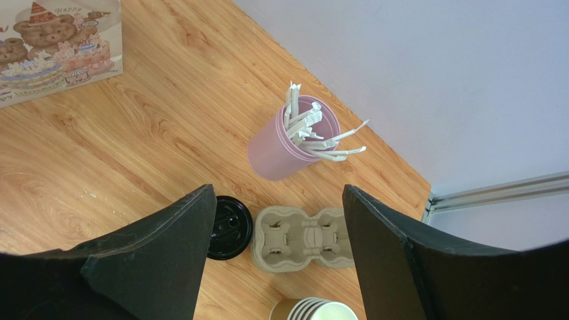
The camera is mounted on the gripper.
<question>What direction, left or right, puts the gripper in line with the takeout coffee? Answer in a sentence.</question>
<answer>Relative to the gripper, the takeout coffee is on the left.</answer>
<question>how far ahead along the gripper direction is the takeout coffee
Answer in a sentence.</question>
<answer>The gripper's remaining advance to be level with the takeout coffee is 11.0 centimetres.</answer>
